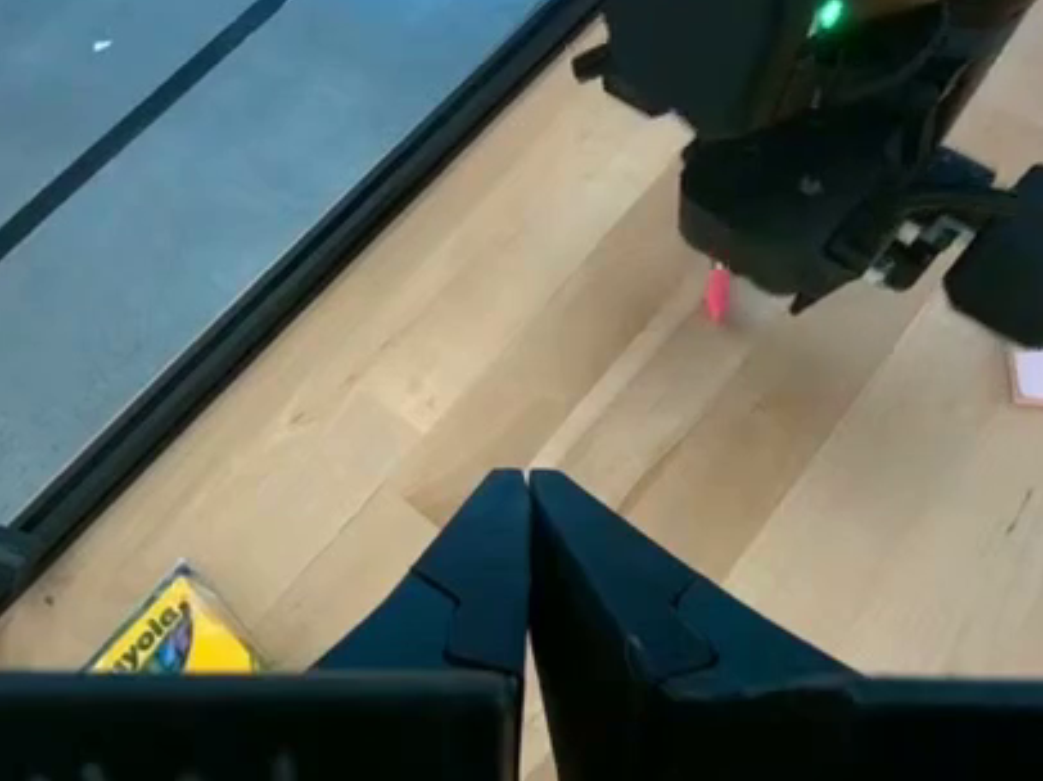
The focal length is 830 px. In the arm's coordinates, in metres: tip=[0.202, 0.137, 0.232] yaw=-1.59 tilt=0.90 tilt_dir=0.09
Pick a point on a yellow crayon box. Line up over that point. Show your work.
Yellow crayon box: pixel (173, 633)
Where the gripper would land: (569, 745)
Error right in the image ≈ -0.155 m
Error up in the image ≈ 0.042 m
Image right, in the arm's axes = (cos(yaw), sin(yaw)) = (cos(-1.59), sin(-1.59)) = (-0.019, -1.000)
Image up, in the arm's axes = (-sin(yaw), cos(yaw)) = (1.000, -0.019)
Move = error right · image right + error up · image up = -0.155 · (-0.019, -1.000) + 0.042 · (1.000, -0.019) = (0.045, 0.154) m
New position = tip + move = (0.202, 0.137) + (0.045, 0.154) = (0.247, 0.291) m
Distance to move = √(0.045² + 0.154²) = 0.160 m
Lined up before the move (within 0.02 m)? 0.160 ≥ 0.02, so no
